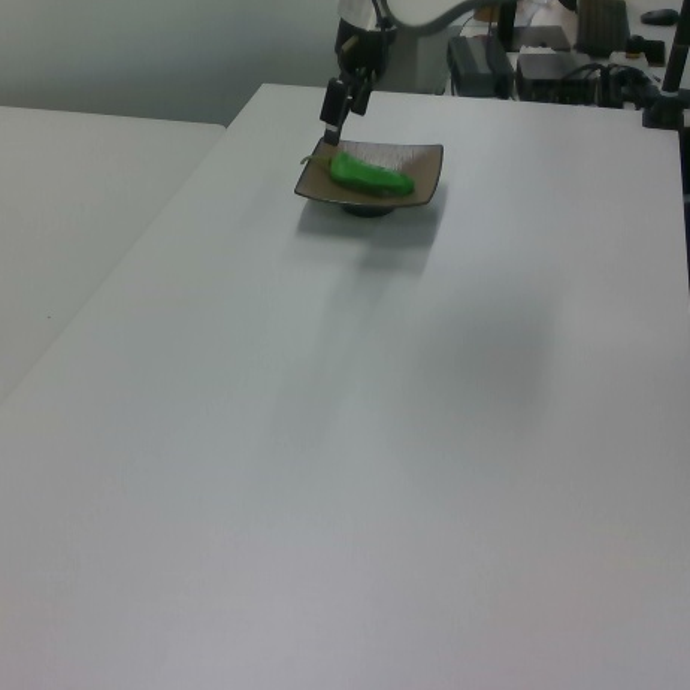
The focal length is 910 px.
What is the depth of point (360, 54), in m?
1.171
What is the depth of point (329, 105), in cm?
120.0
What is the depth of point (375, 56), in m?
1.173
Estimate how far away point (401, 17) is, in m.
1.008
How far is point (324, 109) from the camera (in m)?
1.206
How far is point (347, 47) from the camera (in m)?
1.174
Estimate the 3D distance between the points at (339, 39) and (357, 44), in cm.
3.0
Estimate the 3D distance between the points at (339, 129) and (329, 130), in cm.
1.4
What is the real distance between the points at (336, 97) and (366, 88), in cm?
11.9
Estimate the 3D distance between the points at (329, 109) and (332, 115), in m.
0.020
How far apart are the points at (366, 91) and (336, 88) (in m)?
0.126
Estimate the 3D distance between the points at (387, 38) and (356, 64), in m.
0.051
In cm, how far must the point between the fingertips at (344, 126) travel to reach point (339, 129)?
5.7
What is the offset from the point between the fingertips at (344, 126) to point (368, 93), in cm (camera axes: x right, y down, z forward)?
3.4, -4.6, -0.1
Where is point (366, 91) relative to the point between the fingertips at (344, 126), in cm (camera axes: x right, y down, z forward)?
3.2, -4.8, -0.1
